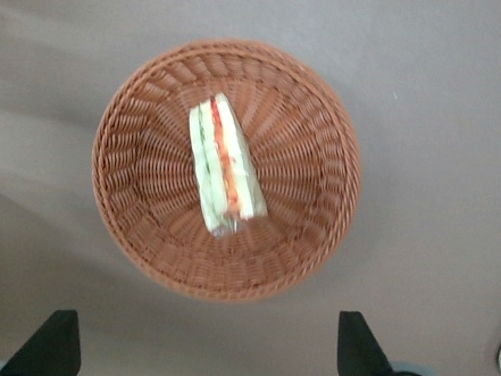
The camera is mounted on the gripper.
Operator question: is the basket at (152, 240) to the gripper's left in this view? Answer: yes
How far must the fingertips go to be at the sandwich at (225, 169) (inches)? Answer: 10.8 in
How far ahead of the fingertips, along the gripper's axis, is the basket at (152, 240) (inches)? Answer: 14.0 in
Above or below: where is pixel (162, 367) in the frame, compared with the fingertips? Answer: below
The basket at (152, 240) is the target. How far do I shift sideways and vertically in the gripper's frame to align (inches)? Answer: 3.8 in to the left, 3.3 in down
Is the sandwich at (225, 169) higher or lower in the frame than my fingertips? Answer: higher
